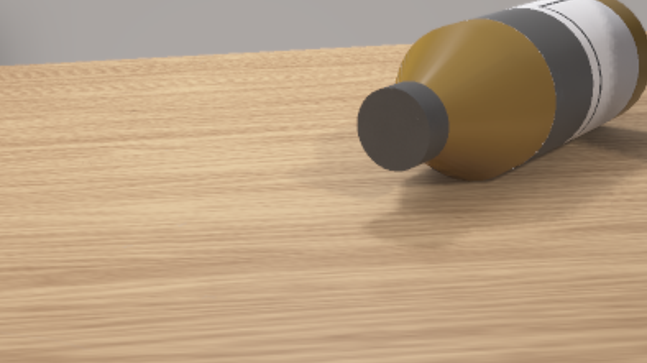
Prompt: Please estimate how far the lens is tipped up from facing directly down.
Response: ~74°

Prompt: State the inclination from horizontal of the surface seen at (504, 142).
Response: ~68°

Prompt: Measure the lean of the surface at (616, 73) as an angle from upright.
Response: ~3°

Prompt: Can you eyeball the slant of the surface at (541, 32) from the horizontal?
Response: ~36°

